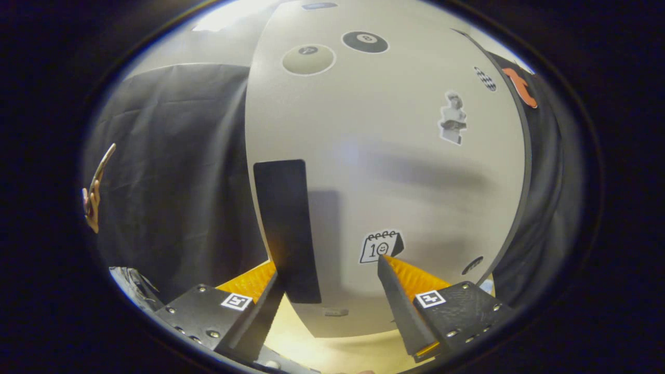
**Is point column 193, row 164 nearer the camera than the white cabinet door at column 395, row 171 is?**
No.

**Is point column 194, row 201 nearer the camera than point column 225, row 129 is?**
Yes.

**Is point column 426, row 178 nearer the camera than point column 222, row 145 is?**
Yes.

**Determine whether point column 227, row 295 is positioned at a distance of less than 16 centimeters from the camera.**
Yes.

